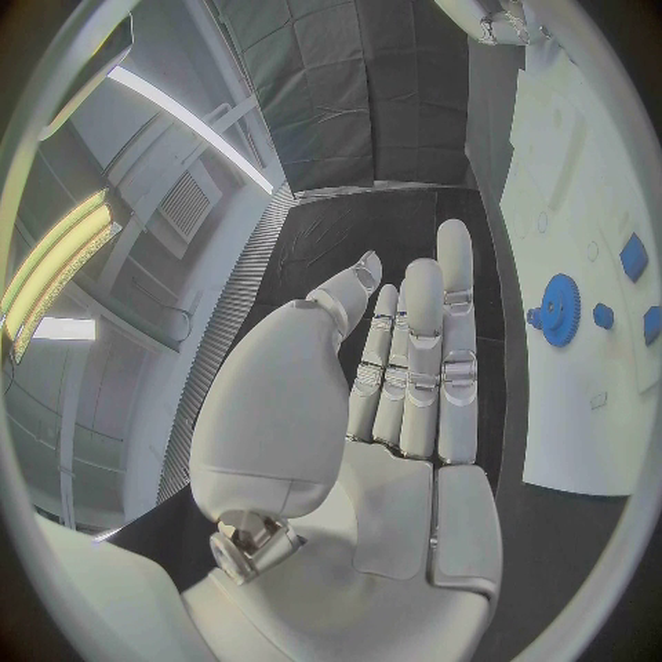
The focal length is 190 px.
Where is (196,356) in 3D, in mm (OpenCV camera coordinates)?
(-894, 125, 1022)

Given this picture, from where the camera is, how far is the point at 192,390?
3.045 ft

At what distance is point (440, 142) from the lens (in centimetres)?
74.5

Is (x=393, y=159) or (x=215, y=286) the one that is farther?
(x=215, y=286)

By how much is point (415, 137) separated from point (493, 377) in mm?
1038

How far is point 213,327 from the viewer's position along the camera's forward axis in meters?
1.06

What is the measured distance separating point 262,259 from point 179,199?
106.6cm

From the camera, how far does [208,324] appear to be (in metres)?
1.09

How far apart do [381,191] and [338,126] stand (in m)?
0.42

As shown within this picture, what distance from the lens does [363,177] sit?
106.5cm

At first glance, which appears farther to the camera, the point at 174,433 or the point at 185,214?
the point at 185,214

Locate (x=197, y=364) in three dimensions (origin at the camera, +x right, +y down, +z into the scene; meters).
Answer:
(-0.859, 0.163, 0.992)

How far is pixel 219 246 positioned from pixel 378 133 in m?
1.42

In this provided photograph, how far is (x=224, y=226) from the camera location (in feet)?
5.00

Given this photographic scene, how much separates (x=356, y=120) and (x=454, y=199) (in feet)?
2.18

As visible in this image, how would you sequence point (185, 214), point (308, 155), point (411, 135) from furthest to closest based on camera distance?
1. point (185, 214)
2. point (308, 155)
3. point (411, 135)

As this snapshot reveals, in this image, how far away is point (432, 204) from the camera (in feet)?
2.94

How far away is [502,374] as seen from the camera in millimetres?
532

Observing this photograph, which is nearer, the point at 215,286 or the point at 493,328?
the point at 493,328

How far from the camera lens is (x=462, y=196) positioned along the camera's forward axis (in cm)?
85.4

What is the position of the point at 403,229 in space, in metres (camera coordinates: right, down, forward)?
(0.359, -0.431, 0.892)

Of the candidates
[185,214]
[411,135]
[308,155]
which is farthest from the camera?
[185,214]

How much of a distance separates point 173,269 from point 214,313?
2.404 feet
